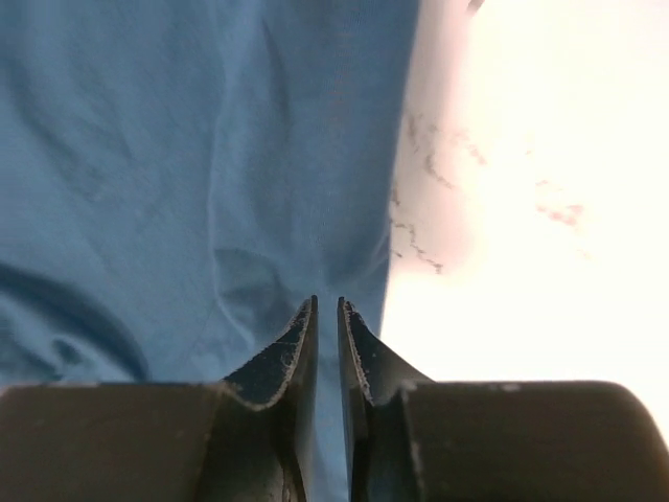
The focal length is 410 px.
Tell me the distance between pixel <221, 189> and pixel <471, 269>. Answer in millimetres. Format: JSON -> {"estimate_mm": 101}
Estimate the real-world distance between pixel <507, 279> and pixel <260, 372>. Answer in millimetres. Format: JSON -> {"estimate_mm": 107}
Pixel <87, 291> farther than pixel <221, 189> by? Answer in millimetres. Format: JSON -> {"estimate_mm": 32}
